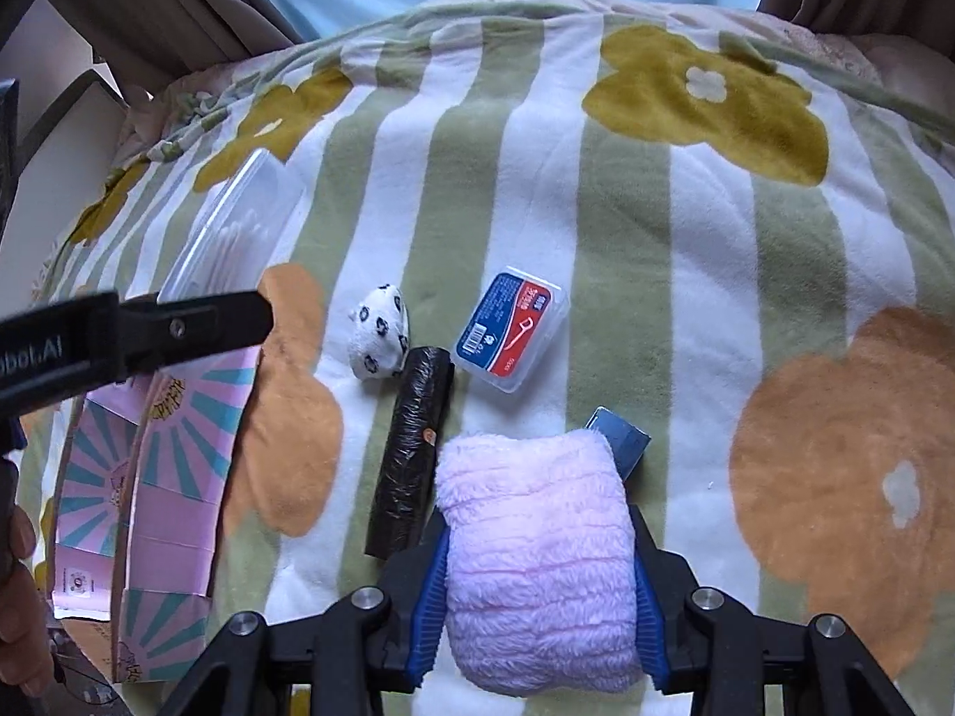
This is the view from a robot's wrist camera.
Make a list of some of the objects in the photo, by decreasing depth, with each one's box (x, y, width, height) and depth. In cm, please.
black plastic bag roll: [365, 347, 89, 213], 26.1 cm
small blue box: [585, 406, 66, 75], 24.7 cm

